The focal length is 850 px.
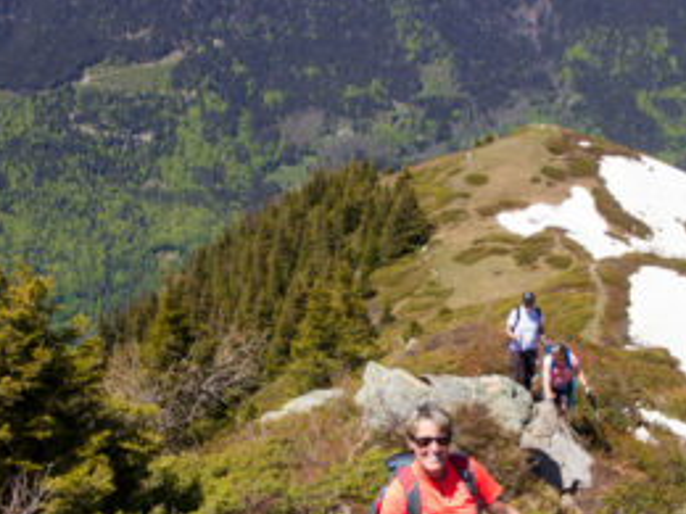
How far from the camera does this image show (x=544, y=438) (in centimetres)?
1657

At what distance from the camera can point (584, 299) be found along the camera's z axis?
139 ft

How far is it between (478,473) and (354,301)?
134 feet

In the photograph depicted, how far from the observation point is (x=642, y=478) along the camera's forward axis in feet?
55.7

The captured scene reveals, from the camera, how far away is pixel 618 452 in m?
18.8

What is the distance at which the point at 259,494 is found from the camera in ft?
44.8

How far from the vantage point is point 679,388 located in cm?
2673

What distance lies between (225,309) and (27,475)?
62.3 m

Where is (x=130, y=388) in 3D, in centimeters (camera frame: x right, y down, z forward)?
(-787, 513, 3462)

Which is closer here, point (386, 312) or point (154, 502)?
point (154, 502)

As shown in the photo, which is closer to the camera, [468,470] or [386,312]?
[468,470]

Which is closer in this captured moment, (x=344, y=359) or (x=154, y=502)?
(x=154, y=502)

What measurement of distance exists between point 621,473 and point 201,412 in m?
28.2

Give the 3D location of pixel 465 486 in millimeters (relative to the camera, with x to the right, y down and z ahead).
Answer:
(1084, 2017, 7323)

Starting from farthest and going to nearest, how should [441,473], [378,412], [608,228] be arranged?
[608,228] → [378,412] → [441,473]

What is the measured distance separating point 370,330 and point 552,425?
102 feet

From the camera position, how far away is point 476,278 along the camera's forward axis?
5861 centimetres

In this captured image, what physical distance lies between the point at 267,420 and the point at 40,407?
8310mm

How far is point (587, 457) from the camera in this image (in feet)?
55.4

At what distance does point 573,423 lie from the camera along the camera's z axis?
18.7 metres

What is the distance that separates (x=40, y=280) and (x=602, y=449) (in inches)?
473

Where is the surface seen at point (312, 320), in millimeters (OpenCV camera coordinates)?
(-1505, 3721, 50159)

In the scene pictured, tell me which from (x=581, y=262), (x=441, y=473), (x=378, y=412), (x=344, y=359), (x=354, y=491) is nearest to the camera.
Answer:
(x=441, y=473)
